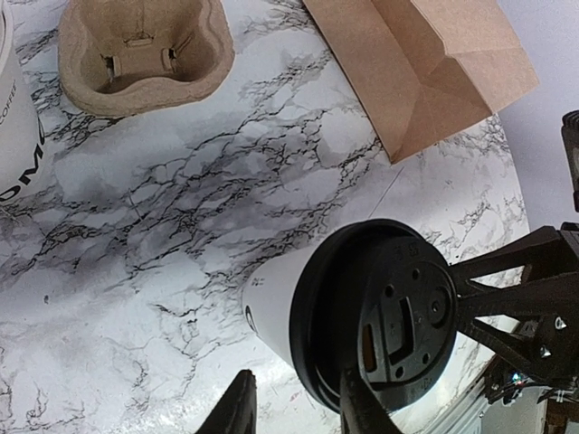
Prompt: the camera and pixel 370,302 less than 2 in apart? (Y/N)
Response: N

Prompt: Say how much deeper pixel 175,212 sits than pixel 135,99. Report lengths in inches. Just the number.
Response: 2.1

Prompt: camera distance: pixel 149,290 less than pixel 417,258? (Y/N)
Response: N

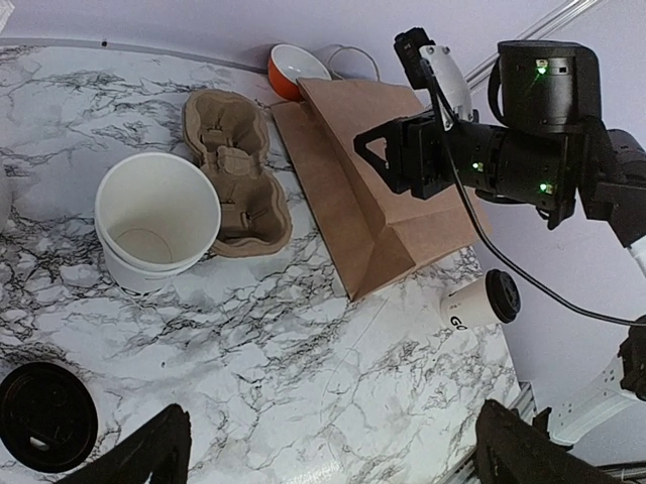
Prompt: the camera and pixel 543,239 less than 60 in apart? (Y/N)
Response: Y

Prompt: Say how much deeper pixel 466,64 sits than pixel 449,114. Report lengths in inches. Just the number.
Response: 16.8

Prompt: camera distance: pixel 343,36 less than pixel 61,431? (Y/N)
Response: N

